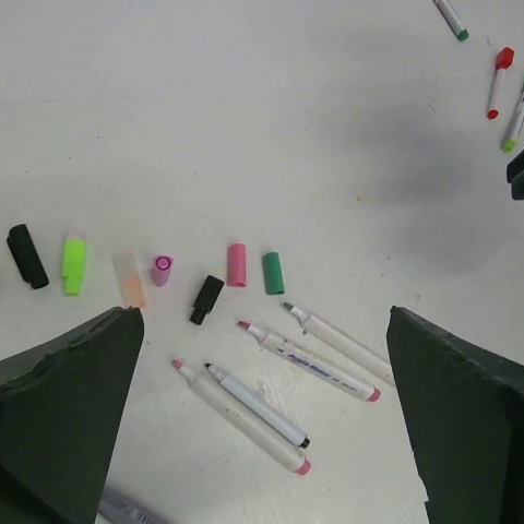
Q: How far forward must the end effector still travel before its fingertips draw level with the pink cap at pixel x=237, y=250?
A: 4.9in more.
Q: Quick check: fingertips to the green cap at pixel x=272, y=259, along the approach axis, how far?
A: Roughly 4.9in.
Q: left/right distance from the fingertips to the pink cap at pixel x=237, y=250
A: About 0.7in to the left.
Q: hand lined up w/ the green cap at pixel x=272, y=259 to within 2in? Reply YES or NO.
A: NO.
